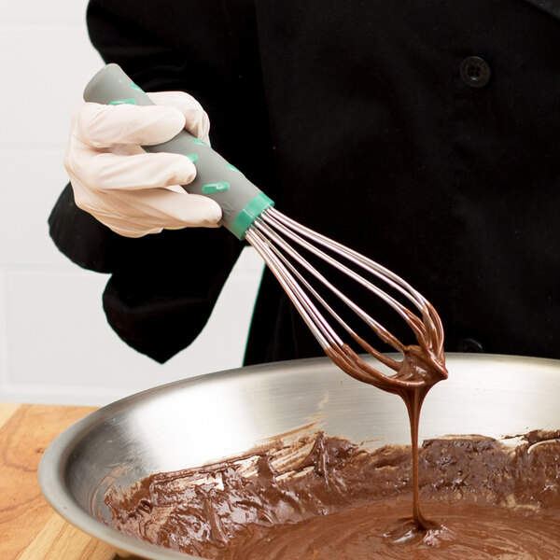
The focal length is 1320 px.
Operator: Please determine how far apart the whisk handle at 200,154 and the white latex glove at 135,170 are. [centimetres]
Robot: Looks like 3.7 cm.
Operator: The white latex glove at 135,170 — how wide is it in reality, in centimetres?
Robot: 9.6 cm
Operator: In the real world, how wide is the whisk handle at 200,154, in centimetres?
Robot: I'd say 2.6 cm.
